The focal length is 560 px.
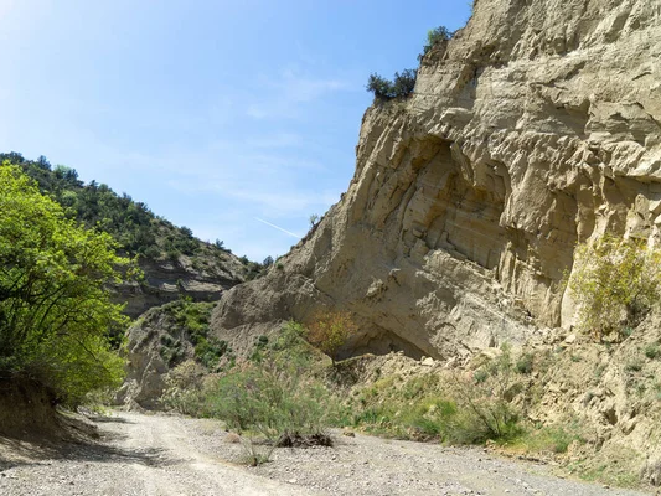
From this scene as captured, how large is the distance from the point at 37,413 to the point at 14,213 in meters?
5.07

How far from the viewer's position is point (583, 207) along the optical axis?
72.5 ft

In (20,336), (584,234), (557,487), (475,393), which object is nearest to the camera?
(557,487)

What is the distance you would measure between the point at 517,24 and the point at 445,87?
462 centimetres

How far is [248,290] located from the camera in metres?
39.4

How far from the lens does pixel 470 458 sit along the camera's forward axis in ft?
43.3

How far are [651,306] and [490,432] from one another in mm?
5863

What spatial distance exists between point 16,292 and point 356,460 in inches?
333

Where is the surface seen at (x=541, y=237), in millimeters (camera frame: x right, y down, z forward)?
(8901, -445, 23798)

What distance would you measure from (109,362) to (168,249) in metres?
45.1

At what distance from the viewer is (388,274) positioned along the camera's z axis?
31520 millimetres

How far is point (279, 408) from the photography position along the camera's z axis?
1493cm

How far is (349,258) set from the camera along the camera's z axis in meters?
33.9

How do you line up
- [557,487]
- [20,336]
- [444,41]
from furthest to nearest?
[444,41]
[20,336]
[557,487]

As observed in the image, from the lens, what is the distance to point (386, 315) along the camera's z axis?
31.5 metres

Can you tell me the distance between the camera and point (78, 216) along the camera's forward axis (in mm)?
60499

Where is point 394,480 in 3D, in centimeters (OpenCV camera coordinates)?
(111, 401, 974)

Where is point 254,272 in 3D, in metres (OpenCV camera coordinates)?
(-8.97, 2.87, 67.03)

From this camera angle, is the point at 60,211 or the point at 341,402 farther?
the point at 341,402

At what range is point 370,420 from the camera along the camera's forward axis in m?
21.9

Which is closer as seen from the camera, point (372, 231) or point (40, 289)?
point (40, 289)

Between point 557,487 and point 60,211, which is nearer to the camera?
point 557,487

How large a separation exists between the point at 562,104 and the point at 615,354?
11.8m
